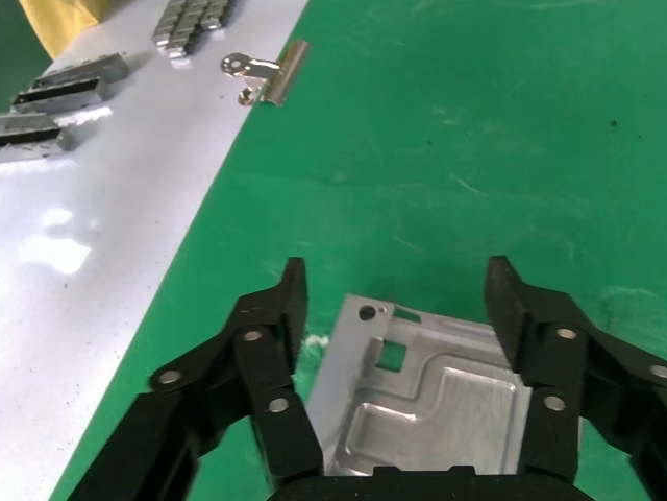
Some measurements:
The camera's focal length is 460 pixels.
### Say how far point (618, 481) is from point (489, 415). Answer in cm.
Around 5.5 cm.

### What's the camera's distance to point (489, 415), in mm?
194 mm or so.

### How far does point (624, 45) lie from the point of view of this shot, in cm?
28.7 cm from the camera.

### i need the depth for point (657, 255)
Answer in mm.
That's 213 mm.

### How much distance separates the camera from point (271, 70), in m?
Around 0.358 m.

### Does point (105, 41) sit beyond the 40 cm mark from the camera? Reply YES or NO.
YES

